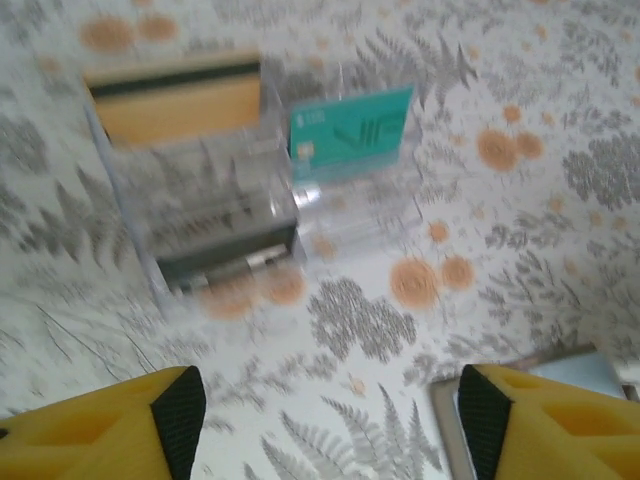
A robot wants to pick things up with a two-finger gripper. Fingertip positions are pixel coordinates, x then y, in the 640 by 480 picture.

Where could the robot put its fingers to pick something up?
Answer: [[233, 224], [249, 281]]

